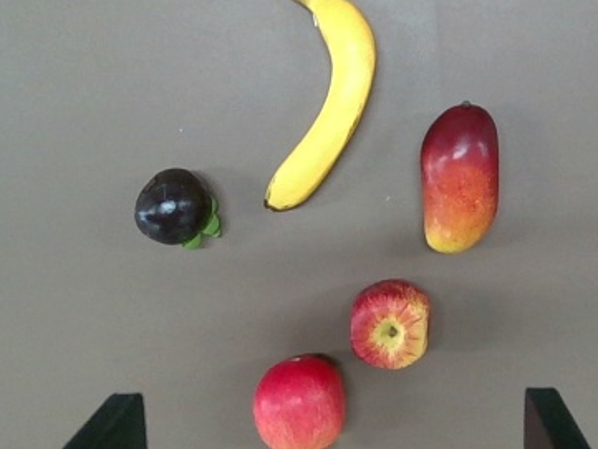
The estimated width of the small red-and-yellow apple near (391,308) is 2.4 inches.
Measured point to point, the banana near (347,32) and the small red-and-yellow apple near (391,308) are 8.8 inches apart.
